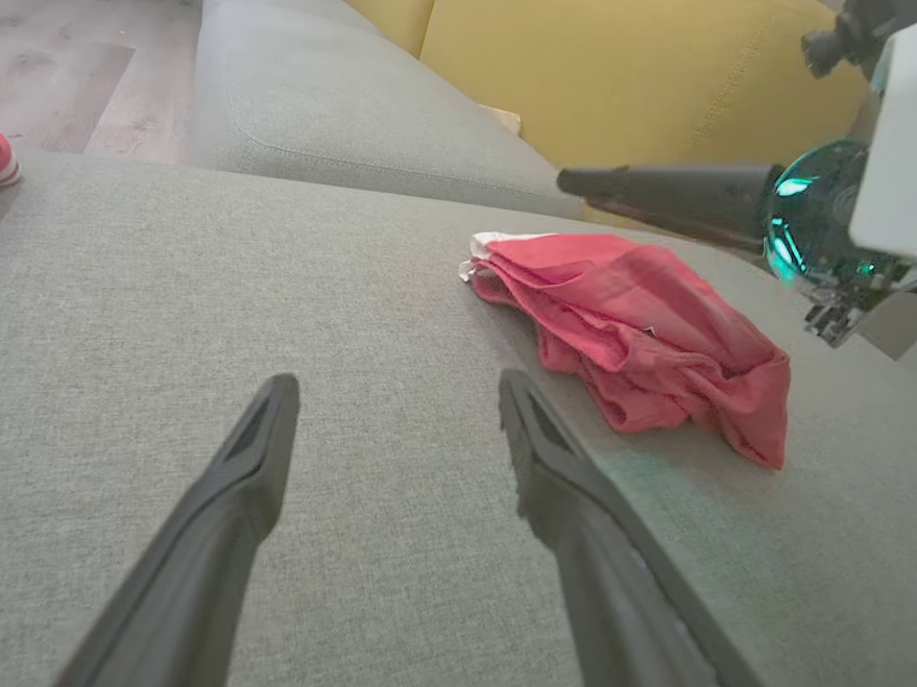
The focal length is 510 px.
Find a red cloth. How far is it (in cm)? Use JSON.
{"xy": [671, 356], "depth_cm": 25.9}
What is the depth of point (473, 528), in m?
0.205
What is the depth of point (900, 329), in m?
0.831
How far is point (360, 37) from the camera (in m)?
1.258
